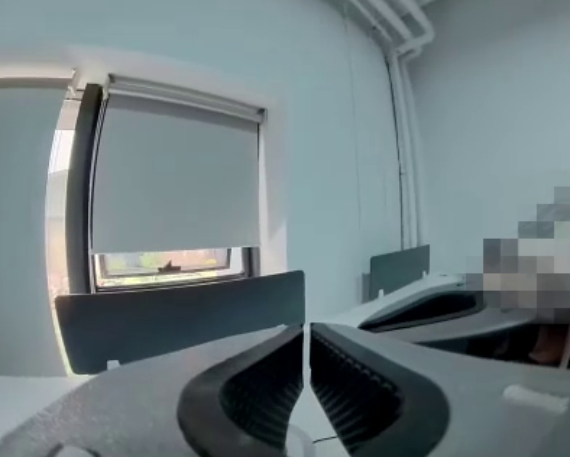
The camera's distance to pixel 492,78 is greater than its distance to pixel 152,224 by 26.2 cm.
Between pixel 249,83 and pixel 489,103, the lens is nearest to pixel 249,83.
Measured from the camera, pixel 475,112 is 122.2 cm away.
Measured in 3D, the distance from pixel 492,78 to pixel 489,103 is 23.3 cm.
A string stretched from pixel 265,141 to pixel 249,83 would measure 28.7 cm.
Taking depth into account, pixel 475,112 and pixel 152,224 are 225.4 cm apart.
From the viewpoint of this photo, pixel 297,90 is 96.9 cm away.
Pixel 265,141 appears at a camera distance of 103.8 cm.
